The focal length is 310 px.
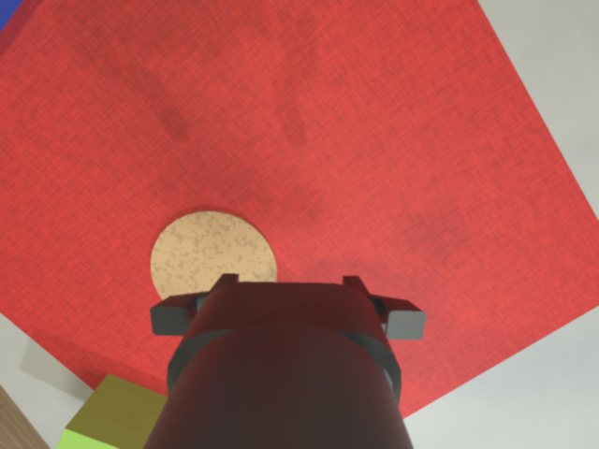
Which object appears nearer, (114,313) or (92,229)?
(92,229)

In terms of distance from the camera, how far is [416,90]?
0.693 feet

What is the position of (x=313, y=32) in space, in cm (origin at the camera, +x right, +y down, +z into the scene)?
(0.9, -12.7, 20.2)

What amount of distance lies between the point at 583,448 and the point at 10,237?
55.6 centimetres

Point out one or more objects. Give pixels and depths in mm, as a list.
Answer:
- block (113, 417): 246 mm
- coaster (209, 253): 240 mm

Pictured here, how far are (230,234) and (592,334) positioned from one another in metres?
0.324

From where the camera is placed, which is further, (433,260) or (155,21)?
(433,260)

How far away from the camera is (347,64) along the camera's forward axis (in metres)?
0.207

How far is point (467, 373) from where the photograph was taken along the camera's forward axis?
0.905 ft

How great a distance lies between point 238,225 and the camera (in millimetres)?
234

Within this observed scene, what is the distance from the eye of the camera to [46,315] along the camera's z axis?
0.261 m

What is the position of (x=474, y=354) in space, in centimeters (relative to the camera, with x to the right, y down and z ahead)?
(15.5, 11.6, 27.0)

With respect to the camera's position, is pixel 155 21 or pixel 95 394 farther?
pixel 95 394

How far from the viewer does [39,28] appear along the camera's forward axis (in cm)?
20.2

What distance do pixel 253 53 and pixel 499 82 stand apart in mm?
170

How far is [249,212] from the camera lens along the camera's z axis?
23.5 centimetres

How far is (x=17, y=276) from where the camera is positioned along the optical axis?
9.87 inches

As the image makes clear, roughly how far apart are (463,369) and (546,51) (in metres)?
0.258
